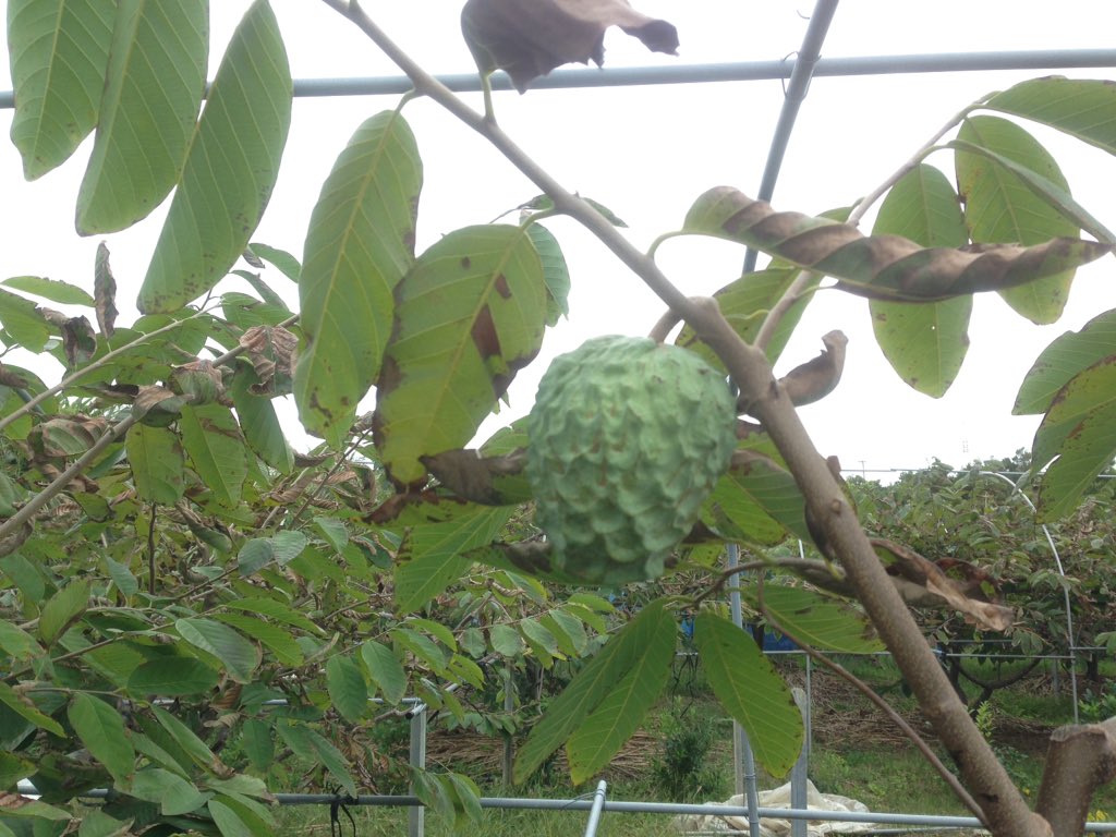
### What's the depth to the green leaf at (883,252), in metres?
The green leaf at (883,252) sits about 0.582m away.

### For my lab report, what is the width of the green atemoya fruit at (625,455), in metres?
0.103m, roughly.

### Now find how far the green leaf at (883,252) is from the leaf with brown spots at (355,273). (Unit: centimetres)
Looks like 26.4cm.

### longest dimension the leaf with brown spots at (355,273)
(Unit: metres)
About 0.160m, I think.

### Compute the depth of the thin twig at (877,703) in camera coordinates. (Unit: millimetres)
Approximately 684mm.

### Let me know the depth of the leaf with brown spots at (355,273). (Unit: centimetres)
Close to 71.7cm.

